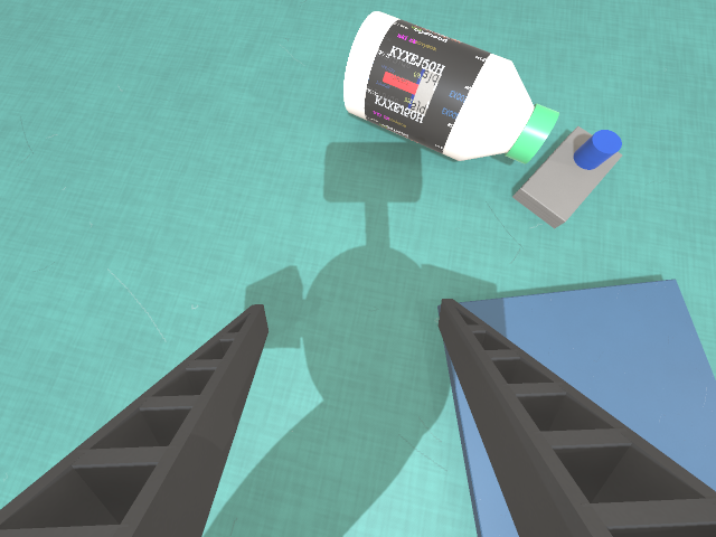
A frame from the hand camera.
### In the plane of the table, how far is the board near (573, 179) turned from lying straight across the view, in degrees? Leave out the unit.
46

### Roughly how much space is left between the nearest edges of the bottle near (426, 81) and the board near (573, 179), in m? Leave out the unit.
0.01

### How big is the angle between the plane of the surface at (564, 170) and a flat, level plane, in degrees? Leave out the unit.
0

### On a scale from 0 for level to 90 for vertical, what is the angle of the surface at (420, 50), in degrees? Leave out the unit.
11

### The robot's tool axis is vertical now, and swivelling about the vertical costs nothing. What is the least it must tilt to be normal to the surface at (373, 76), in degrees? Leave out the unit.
51

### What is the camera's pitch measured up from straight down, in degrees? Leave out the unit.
15

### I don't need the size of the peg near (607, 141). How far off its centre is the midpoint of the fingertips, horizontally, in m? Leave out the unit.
0.18

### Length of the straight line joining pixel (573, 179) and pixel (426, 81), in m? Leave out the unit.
0.11

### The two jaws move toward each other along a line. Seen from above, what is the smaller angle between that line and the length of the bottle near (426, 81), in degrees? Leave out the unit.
31

